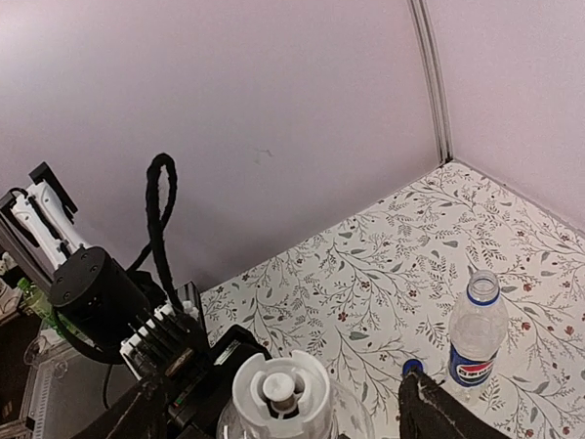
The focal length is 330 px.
1. Suppose I mirror this picture across its vertical axis. Would the shorter bottle located at (479, 320) then appear on the left or right?
left
2. In a nearest-first ordering of the blue cap located at (411, 364) and the shorter bottle located at (479, 320) by distance from the camera, would placing the shorter bottle located at (479, 320) first be wrong or correct?
correct
3. Moving sideways at a steady speed, the blue cap located at (411, 364) would exit the picture slowest by heading which way, left or right?
left
